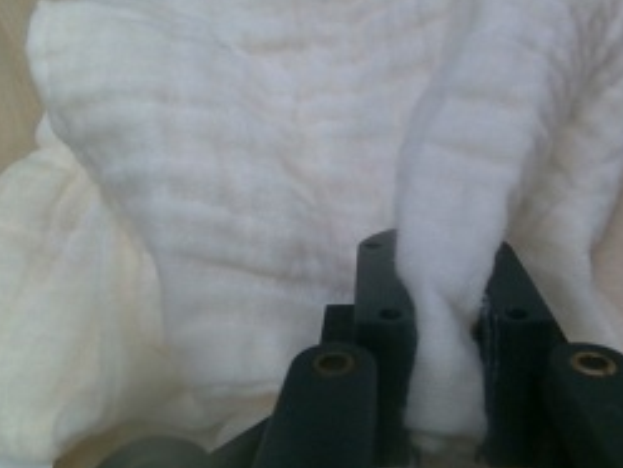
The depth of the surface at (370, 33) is 13.2 centimeters.
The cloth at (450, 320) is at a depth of 7.9 centimeters.
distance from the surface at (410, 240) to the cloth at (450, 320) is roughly 1.5 centimeters
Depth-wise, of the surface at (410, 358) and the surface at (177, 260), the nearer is the surface at (410, 358).
